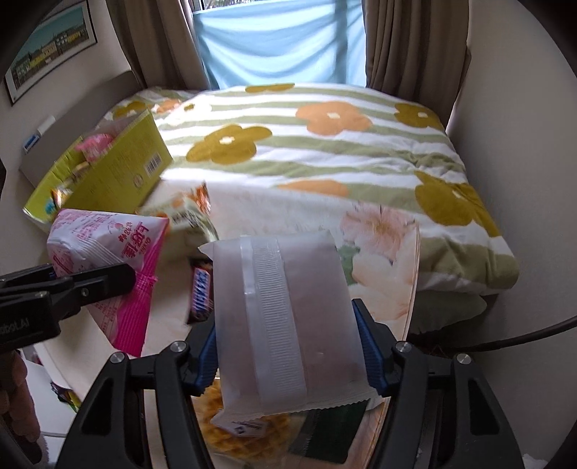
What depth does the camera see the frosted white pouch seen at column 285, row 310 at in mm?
About 84 mm

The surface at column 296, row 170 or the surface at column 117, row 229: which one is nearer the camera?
The surface at column 117, row 229

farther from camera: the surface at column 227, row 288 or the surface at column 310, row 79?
The surface at column 310, row 79

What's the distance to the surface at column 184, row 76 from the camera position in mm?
About 1092 mm

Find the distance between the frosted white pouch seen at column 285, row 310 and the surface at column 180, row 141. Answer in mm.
About 913 mm

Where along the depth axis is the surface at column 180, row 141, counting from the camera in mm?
About 748 mm

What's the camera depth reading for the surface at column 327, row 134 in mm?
About 669 mm

